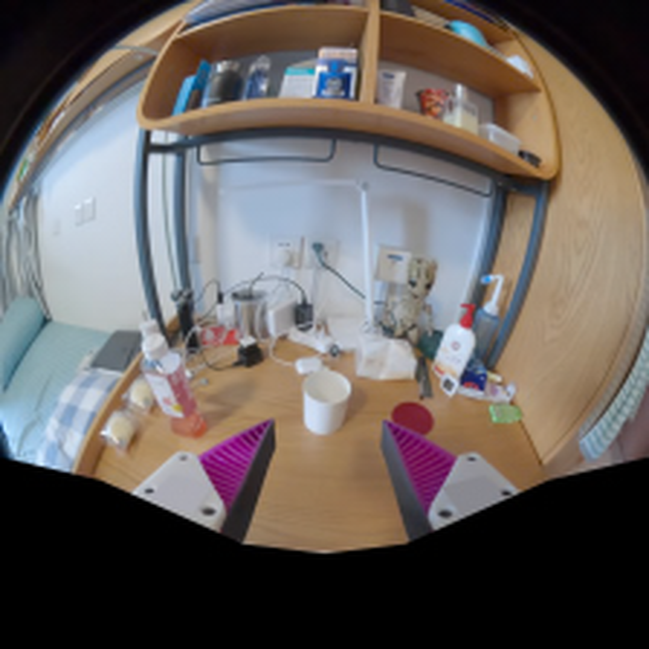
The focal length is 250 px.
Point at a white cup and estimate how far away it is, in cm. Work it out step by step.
Pixel: (328, 392)
Edges: (327, 369), (327, 433)
Apparent size = 433 - 369 = 64 px
True size: about 11.0 cm
Distance = focal length * true size / apparent size = 250 * 11.0 / 64 = 43.0 cm
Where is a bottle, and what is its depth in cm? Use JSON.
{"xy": [163, 369], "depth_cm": 29.2}
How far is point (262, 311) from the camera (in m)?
0.572
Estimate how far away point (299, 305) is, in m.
0.606
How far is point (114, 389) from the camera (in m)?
0.364
